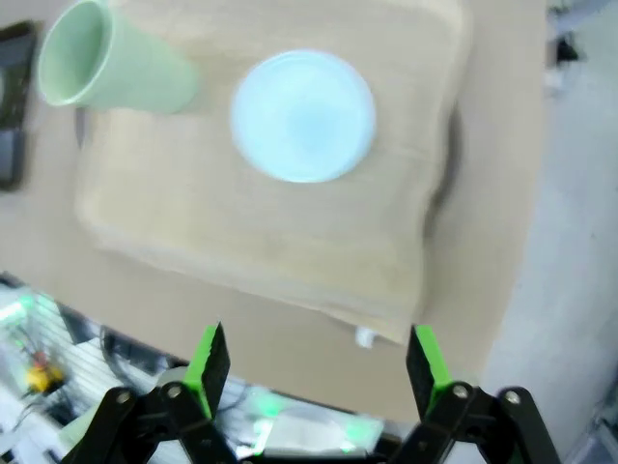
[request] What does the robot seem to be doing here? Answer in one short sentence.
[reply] It seems to be getting ready to handle the dishes on the table.
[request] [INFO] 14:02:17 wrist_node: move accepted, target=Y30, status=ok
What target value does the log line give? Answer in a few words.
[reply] Y30
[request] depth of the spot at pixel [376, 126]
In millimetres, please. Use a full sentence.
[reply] The spot at pixel [376, 126] is at a depth of 317 millimetres.
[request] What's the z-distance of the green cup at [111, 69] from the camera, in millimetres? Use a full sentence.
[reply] The distance between the lens and the green cup at [111, 69] is 192 millimetres.
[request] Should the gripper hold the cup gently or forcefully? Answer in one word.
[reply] Gently
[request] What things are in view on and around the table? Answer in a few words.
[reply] Cup, round dish, cloth, dark object, gripper
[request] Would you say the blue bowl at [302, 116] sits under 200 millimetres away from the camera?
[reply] no
